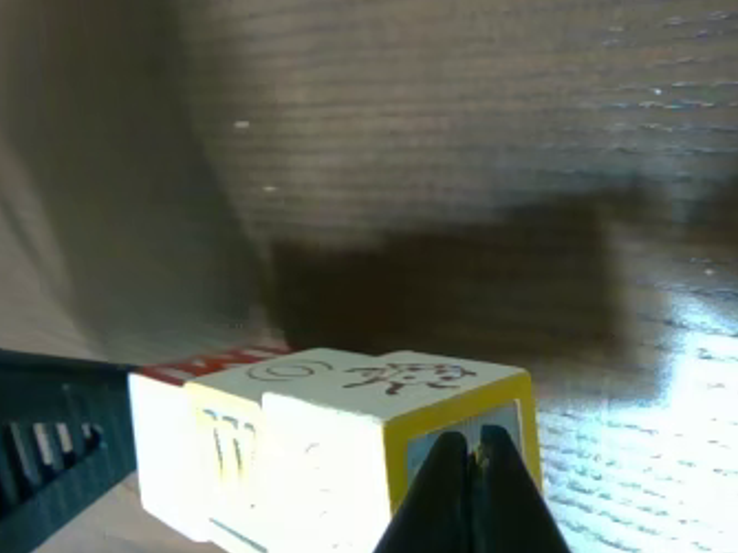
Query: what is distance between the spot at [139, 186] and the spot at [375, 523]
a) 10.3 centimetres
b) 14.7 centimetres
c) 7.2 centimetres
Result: b
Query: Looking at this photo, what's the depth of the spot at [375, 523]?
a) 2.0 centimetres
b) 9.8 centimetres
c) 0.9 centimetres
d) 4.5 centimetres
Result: b
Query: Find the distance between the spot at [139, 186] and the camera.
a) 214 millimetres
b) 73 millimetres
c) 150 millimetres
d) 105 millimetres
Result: a
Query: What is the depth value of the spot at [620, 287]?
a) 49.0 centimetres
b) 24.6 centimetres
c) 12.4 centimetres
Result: c
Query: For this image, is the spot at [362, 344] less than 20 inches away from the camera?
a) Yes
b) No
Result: a
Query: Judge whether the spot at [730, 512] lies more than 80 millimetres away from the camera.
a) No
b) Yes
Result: b
